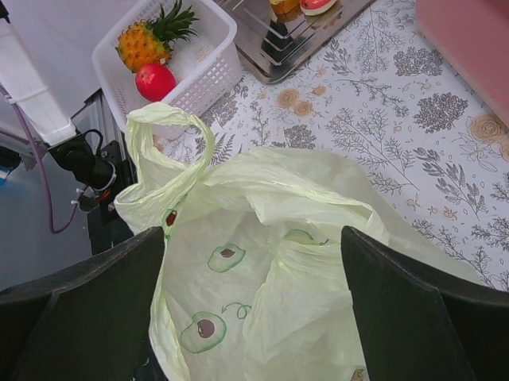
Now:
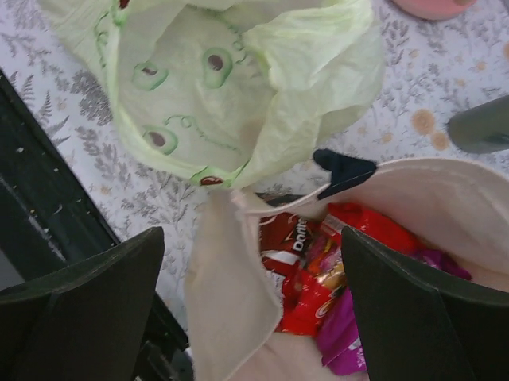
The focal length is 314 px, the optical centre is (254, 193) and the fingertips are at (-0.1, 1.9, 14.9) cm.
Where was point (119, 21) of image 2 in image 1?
[167, 235]
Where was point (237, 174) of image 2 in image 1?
out of view
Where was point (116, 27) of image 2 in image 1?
[166, 239]
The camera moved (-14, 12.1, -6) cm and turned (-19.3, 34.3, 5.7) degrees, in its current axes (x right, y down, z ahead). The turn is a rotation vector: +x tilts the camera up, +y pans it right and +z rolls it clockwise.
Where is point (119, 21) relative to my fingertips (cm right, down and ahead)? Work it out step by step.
Match in image 1: (167, 235)
Lens distortion: small
Without the rotation = (167, 235) rotated by (19.3, -34.3, -5.7) degrees = (-119, 144)
Disparity in x = -119 − 119 = -238 px
Pixels from centre = -119 − 254 = -373 px
Depth = (focal length × move right − pixels from centre × move ahead) ÷ disparity = (314 × (-14) − (-373) × (-6)) ÷ (-238) = (-4396 − 2238) ÷ (-238) = -6634 ÷ (-238) = 27.9 cm
Right of the camera ≈ -12.2 cm
Down from the camera ≈ -15.6 cm
From the fingertips = (right, down, depth) − fingertips = (-12.2, -15.6, 27.9) − (-0.1, 1.9, 14.9) = (-12.1, -17.5, 13.0) cm
Is that point where the fingertips would close? no
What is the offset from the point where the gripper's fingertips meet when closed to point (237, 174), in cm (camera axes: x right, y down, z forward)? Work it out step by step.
Match in image 1: out of view, so can't triangulate
Depth ≈ 29.8 cm
Right of the camera = (x − centre x) × depth ÷ focal length = (237 − 254) × 29.8 ÷ 314 = -1.6 cm
Down from the camera = (y − centre y) × depth ÷ focal length = (174 − 193) × 29.8 ÷ 314 = -1.8 cm
From the fingertips = (right, down, depth) − fingertips = (-1.6, -1.8, 29.8) − (-0.1, 1.9, 14.9) = (-1.5, -3.7, 14.9) cm
Is that point where the fingertips would close? no
